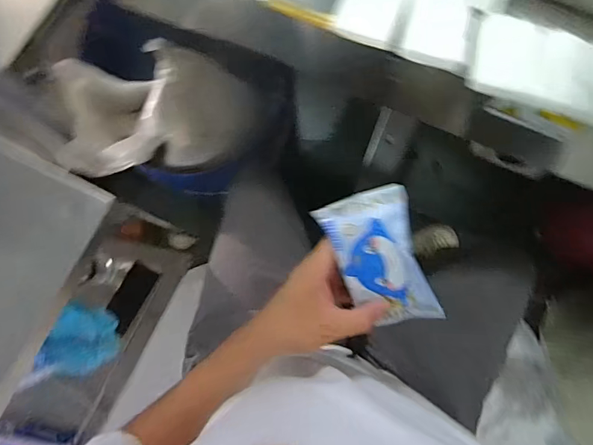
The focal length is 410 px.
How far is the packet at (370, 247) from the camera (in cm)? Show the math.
Endpoints: (357, 193), (397, 323)
Actual size ≈ 13.2 cm
Apparent size = √((397 − 357)² + (323 − 193)²) = 136 px
Distance from the camera = focal length × actual size / apparent size = 410 × 13.2 / 136 = 39.8 cm
